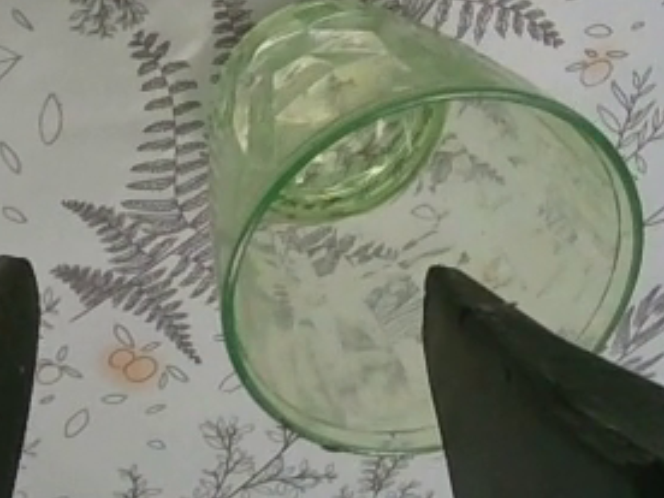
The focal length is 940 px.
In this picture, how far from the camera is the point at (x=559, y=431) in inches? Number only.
3.6
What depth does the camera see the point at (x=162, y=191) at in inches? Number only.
8.9
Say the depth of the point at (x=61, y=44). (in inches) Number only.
7.9
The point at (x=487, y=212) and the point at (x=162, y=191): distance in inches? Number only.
3.1
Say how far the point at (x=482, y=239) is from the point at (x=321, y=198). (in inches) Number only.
1.6
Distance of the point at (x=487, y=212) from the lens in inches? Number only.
9.2
